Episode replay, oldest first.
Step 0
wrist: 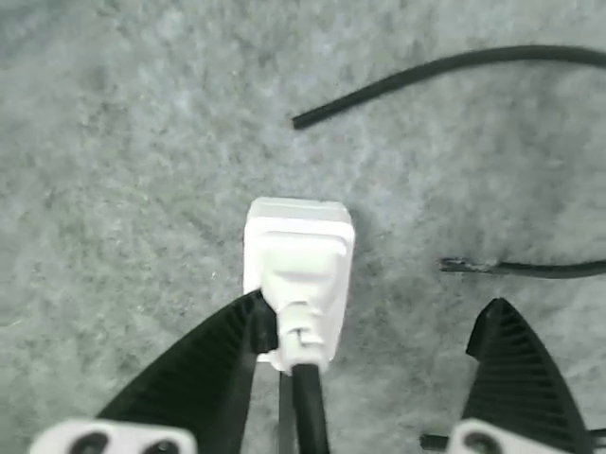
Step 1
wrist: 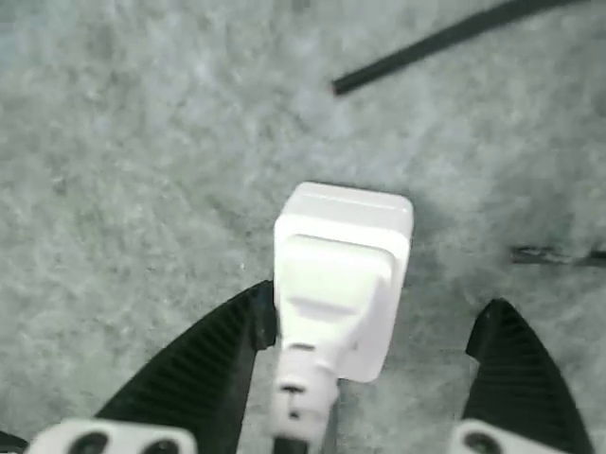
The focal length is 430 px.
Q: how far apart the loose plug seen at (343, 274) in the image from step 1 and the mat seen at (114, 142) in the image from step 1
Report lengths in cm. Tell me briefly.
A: Looks like 6.8 centimeters.
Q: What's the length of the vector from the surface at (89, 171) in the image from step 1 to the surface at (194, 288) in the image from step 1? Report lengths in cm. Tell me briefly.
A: It comes to 4.4 centimeters.
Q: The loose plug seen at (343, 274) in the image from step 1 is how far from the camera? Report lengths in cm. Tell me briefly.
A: Roughly 10.1 centimeters from the viewpoint.
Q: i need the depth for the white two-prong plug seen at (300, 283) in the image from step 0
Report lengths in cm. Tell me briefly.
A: It's roughly 11.2 centimeters from the lens.
